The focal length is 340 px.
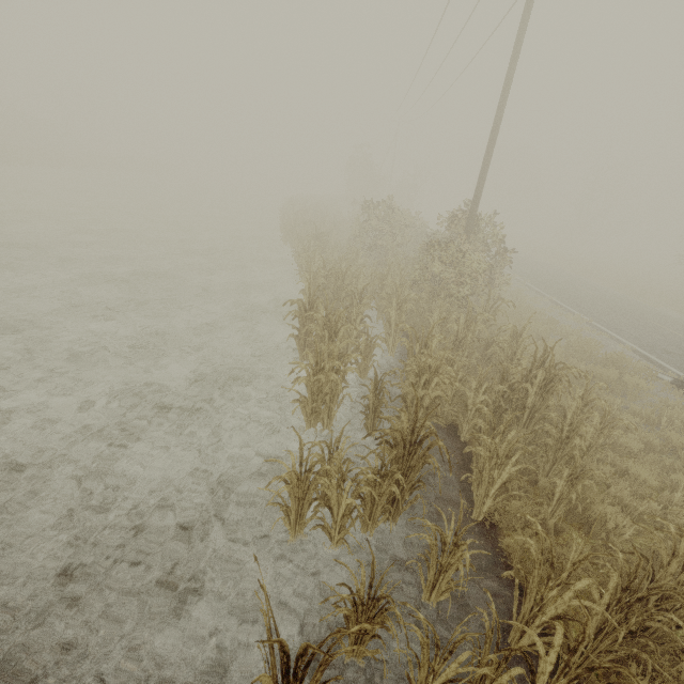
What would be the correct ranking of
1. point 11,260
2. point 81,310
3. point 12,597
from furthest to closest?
point 11,260 > point 81,310 > point 12,597

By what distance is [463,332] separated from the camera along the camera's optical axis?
7.77 m

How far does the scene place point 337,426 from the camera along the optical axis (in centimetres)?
629

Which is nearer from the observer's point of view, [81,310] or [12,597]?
[12,597]

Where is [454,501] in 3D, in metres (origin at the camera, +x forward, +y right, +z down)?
(5.05, 1.67, 2.36)

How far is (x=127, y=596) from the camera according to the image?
3422mm

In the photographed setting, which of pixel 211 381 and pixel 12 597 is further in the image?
pixel 211 381

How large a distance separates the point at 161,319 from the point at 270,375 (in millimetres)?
3815

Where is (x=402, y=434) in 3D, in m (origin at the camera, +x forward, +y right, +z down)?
(3.86, 0.68, 1.04)

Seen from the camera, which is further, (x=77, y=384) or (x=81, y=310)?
(x=81, y=310)

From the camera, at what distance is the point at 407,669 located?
10.6 feet

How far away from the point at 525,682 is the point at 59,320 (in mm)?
10421

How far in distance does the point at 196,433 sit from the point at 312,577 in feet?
9.60

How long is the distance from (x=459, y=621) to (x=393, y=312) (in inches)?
240

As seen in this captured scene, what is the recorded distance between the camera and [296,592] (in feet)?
12.1

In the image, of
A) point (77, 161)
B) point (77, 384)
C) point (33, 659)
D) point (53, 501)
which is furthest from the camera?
point (77, 161)

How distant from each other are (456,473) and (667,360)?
35.0ft

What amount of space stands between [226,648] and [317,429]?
10.8ft

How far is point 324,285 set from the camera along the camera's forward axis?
10969mm

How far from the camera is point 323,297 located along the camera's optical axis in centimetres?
1054

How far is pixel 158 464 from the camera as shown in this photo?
4.91 metres

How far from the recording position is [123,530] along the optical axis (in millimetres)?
3998

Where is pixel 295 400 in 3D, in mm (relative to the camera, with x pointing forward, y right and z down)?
(5914, -804, 1007)
